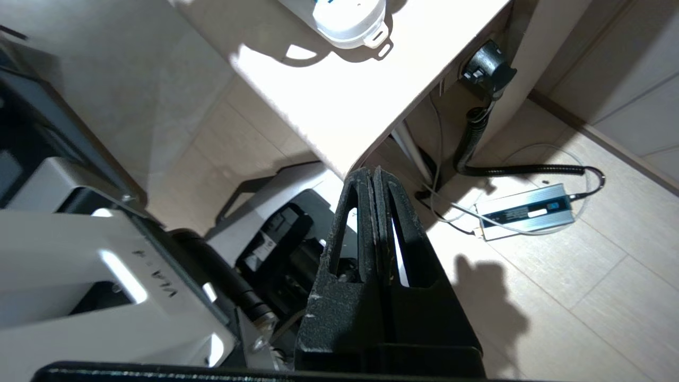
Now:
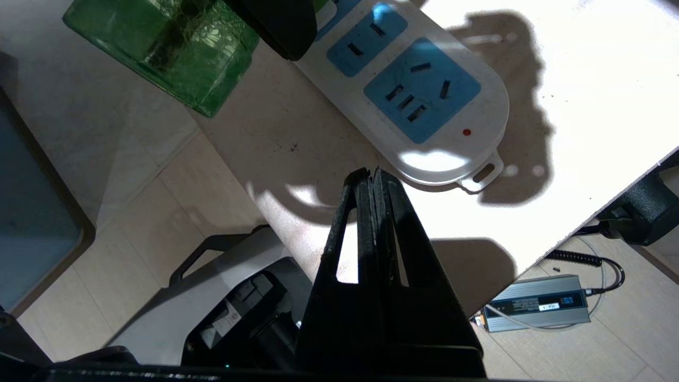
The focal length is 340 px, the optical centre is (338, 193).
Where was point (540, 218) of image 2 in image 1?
[411, 81]
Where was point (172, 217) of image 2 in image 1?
[209, 177]
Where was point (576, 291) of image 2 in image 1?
[561, 197]
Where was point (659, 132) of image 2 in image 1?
[471, 24]
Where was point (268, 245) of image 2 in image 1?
[289, 181]
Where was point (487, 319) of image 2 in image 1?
[484, 229]
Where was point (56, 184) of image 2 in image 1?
[110, 161]
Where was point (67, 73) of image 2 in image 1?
[101, 64]
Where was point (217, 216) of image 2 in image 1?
[246, 171]
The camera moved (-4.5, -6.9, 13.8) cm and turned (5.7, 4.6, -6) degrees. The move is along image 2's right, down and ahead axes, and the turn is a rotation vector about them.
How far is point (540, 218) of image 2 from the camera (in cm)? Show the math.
Same point in image 1: (411, 81)
Lens distortion: small
Corrected for the turn = (411, 81) rotated by (-5.7, -4.6, 6) degrees = (390, 125)
Disparity in x = 390 − 540 = -150 px
Pixels from centre = 390 − 338 = 52 px
Depth = (focal length × move right − pixels from centre × move ahead) ÷ disparity = (340 × (-4.5) − 52 × 13.8) ÷ (-150) = (-1530 − 717.6) ÷ (-150) = -2247.6 ÷ (-150) = 15.0 cm
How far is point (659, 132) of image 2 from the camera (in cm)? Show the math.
Same point in image 1: (471, 24)
Lens distortion: too large to triangulate
Depth by eye ≈ 14.4 cm
